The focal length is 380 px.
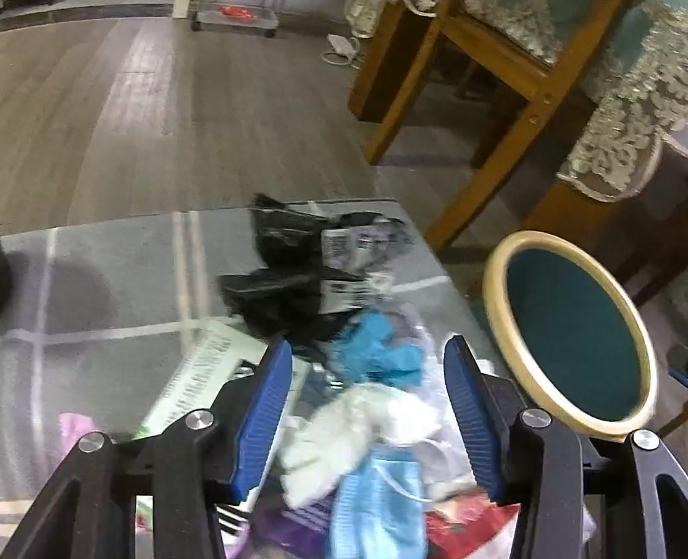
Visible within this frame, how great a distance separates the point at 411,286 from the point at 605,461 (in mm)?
283

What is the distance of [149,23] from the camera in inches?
43.00

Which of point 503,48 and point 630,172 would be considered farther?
point 503,48

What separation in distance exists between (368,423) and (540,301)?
38.8 centimetres

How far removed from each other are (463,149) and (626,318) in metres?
0.868

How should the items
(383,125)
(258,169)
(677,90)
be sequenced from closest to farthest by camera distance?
1. (677,90)
2. (258,169)
3. (383,125)

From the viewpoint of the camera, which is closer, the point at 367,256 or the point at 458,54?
the point at 367,256

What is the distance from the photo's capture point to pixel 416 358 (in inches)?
8.31

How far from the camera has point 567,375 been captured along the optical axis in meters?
0.472

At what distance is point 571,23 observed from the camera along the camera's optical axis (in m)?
0.406

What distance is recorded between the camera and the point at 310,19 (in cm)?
138.6

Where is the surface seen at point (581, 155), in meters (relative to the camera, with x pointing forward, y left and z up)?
(0.435, -0.329, 0.169)

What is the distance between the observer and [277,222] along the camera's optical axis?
8.56 inches

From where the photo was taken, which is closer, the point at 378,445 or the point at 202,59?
the point at 378,445

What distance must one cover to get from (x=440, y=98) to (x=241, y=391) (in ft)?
4.980

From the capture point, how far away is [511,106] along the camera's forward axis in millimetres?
914

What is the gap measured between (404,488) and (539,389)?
0.490 feet

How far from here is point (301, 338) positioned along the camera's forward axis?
9.49 inches

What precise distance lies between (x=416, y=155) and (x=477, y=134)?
0.416 metres

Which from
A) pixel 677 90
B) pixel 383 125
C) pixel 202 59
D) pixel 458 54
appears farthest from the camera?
pixel 458 54

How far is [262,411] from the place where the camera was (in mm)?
90

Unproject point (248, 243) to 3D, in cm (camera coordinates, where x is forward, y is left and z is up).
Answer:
(31.8, 8.2, 3.0)

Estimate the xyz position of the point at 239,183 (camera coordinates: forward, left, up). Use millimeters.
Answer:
(709, 206, 186)
